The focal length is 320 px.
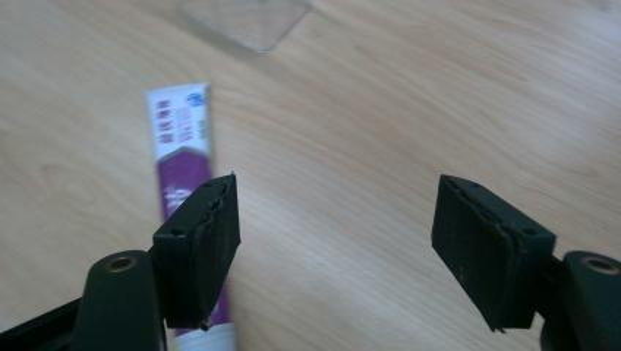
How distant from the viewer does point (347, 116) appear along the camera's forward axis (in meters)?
0.249

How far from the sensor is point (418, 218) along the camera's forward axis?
0.716 ft

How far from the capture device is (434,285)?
20.1 centimetres

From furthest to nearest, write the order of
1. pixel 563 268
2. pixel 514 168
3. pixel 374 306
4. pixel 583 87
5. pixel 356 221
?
pixel 583 87 → pixel 514 168 → pixel 356 221 → pixel 374 306 → pixel 563 268

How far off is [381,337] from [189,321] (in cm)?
14.6

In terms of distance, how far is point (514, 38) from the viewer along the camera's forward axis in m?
0.302

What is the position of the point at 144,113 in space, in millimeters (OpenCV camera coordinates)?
(-123, -46, 235)

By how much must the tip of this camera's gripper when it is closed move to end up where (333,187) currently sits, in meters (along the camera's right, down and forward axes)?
(0.007, 0.002, 0.110)

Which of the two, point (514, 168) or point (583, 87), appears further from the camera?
point (583, 87)

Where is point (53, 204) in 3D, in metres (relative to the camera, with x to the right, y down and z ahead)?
(-0.163, 0.018, 0.201)

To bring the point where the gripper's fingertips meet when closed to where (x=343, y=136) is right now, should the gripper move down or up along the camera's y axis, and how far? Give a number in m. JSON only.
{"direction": "up", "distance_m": 0.036}

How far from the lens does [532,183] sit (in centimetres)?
23.8

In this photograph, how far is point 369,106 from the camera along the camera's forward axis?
10.02 inches

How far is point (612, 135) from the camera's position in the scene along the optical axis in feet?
0.861

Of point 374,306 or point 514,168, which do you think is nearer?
point 374,306

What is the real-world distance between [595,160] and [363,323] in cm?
22.8

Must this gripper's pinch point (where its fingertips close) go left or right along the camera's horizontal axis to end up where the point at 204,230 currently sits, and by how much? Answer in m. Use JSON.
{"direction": "left", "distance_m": 0.033}

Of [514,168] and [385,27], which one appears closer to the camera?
[514,168]

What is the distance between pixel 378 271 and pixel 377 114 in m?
0.120

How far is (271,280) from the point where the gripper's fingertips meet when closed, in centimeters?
10.4

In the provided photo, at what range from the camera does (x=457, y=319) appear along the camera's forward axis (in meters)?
0.193

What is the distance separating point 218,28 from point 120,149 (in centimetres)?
13.1

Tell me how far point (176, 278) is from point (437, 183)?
8.00 inches

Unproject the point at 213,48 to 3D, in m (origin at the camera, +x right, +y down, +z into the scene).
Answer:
(-0.081, -0.106, 0.266)

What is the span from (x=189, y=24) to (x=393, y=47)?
0.592ft

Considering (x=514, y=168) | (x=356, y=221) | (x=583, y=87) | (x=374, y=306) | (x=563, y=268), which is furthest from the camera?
(x=583, y=87)

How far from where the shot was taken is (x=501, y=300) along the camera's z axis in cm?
7.0
